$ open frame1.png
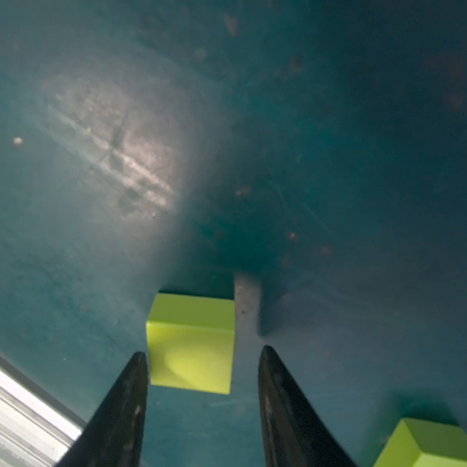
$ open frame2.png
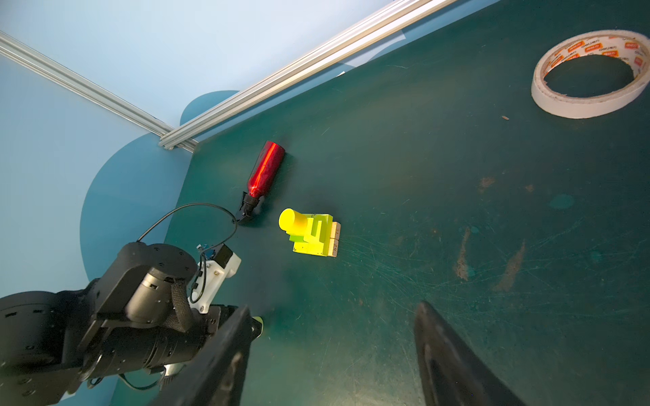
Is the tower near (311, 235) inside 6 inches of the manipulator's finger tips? no
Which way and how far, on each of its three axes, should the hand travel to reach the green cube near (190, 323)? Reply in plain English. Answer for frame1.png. 0.0 inches to the left, 0.7 inches up and 0.0 inches forward, gripper frame.
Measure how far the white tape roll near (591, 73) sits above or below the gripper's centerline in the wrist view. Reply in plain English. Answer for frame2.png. About 3.0 inches up.
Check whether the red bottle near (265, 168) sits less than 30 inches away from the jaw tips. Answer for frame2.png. yes
